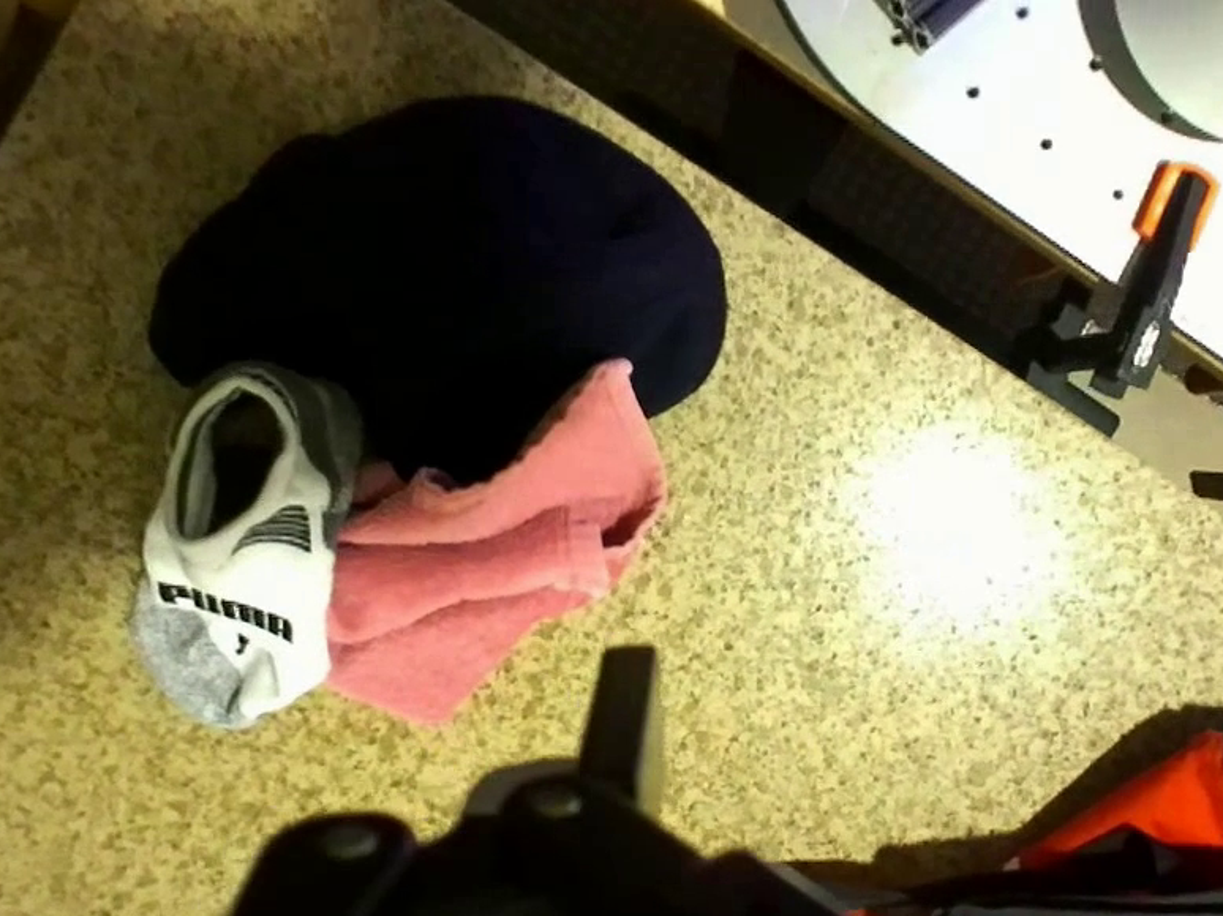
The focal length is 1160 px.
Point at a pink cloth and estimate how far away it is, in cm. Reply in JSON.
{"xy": [489, 570], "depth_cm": 46.9}
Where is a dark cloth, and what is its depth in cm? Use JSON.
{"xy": [441, 269], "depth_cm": 41.7}
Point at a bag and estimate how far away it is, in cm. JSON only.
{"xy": [1168, 814], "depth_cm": 52.0}
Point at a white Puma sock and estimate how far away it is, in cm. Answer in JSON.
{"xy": [244, 555], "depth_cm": 42.3}
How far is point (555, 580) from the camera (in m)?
0.479
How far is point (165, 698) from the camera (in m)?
0.508
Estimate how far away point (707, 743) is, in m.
0.537
